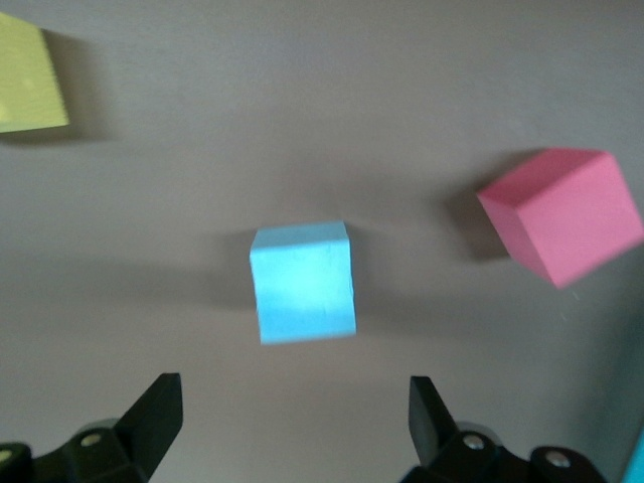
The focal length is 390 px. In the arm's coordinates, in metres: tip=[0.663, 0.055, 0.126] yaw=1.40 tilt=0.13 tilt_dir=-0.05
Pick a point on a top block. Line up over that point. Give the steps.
Top block: pixel (561, 211)
Where the gripper would land: (303, 310)
Offset right in the picture ≈ 0.152 m
Offset up in the picture ≈ 0.060 m
Picture right, in the arm's axes = (cos(yaw), sin(yaw)) = (cos(1.40), sin(1.40)) = (0.170, 0.985)
Picture up, in the arm's axes = (-sin(yaw), cos(yaw)) = (-0.985, 0.170)
Move = offset right × picture right + offset up × picture up = 0.152 × (0.170, 0.985) + 0.060 × (-0.985, 0.170) = (-0.033, 0.160) m
Target = tip + move = (0.663, 0.055) + (-0.033, 0.160) = (0.630, 0.215) m
Distance to move = √((-0.033)² + 0.160²) = 0.163 m
Already lined up (within 0.02 m)? 0.163 ≥ 0.02, so no
